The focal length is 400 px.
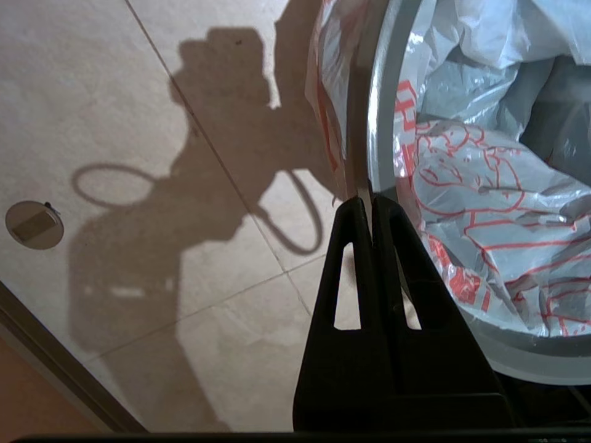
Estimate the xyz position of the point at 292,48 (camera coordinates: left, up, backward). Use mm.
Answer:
(2, 176, -411)

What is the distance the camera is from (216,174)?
1.503 ft

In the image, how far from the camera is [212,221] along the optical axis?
0.48m

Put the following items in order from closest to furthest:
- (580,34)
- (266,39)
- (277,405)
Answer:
(580,34) → (266,39) → (277,405)

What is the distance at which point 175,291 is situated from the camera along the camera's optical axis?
51.3 cm

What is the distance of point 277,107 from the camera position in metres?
0.43

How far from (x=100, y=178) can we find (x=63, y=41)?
137 mm

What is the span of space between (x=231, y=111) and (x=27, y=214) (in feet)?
0.85

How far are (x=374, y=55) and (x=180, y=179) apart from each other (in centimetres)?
36.4

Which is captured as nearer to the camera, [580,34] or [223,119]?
[580,34]

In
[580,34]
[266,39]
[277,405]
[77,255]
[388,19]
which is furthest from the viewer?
[277,405]

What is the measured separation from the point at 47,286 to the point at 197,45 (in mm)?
338

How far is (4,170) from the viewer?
45.6 centimetres

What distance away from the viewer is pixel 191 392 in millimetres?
575

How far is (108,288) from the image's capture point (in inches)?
20.07

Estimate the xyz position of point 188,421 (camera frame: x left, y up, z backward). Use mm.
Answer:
(156, -292, -594)

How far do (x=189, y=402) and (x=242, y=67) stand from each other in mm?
456

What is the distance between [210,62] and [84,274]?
293 mm

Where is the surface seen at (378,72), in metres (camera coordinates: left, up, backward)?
(-0.028, 0.050, -0.132)

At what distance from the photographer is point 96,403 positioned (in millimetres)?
550

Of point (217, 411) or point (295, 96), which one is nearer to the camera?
point (295, 96)

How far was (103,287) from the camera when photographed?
20.07 inches

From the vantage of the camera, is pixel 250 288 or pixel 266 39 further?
pixel 250 288
